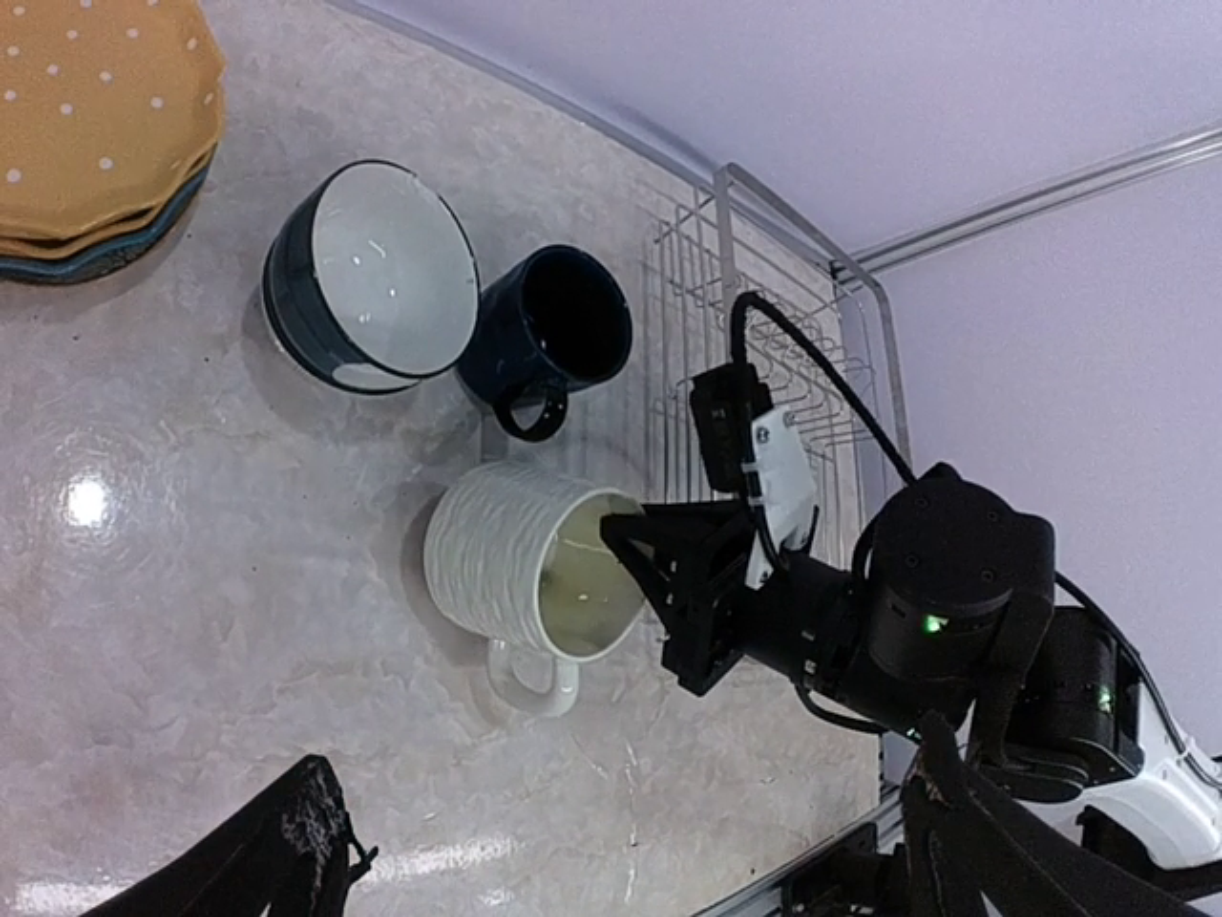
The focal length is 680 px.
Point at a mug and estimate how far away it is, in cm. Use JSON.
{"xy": [520, 564], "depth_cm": 31.2}
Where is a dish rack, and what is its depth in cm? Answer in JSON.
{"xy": [728, 239], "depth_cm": 49.7}
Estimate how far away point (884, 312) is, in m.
0.717
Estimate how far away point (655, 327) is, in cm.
58.2
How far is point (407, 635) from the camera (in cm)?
37.0
